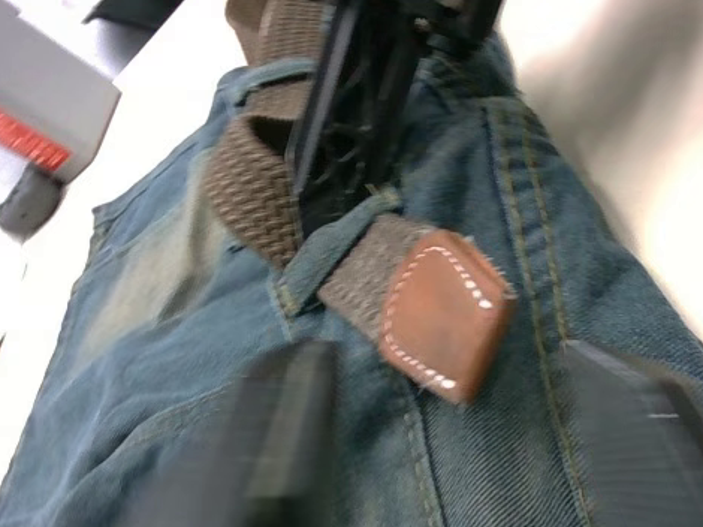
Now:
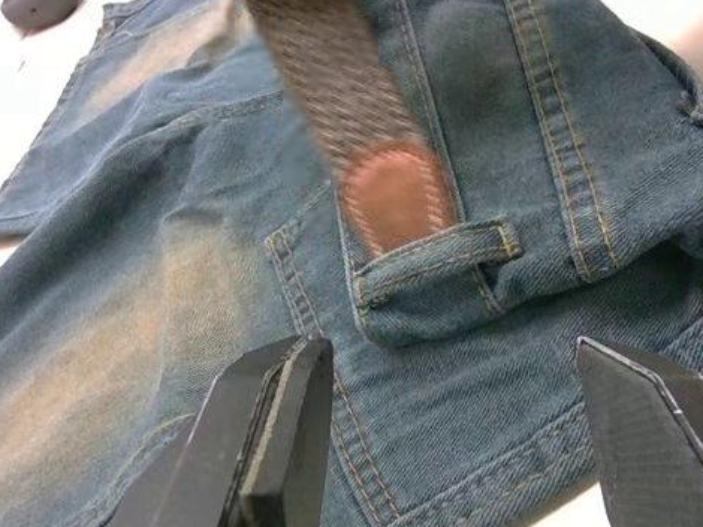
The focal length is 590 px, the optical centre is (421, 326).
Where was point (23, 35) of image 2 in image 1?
[22, 240]
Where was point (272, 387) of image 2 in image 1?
on the gripper
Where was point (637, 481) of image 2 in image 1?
on the gripper
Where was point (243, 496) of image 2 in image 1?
on the gripper
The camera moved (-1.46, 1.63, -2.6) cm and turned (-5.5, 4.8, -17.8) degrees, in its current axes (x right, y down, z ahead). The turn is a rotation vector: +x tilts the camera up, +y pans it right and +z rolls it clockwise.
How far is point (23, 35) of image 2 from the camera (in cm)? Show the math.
In image 1: (22, 240)
Lens distortion: small
Corrected for the turn = (22, 240) rotated by (5.5, -4.8, 17.8) degrees = (-7, 37)
Parallax in x = -7 - 23 = -30 px
Pixels from centre = -7 - 421 = -428 px
Depth = (focal length · move right - pixels from centre · move ahead) / parallax = (590 · (-1.46) - (-428) · (-2.6)) / (-30) = (-861.4 - 1112.8) / (-30) = -1974.2 / (-30) = 65.8 cm
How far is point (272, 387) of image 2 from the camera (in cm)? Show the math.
In image 1: it moves with the camera, so can't triangulate
Estimated depth ≈ 7.6 cm
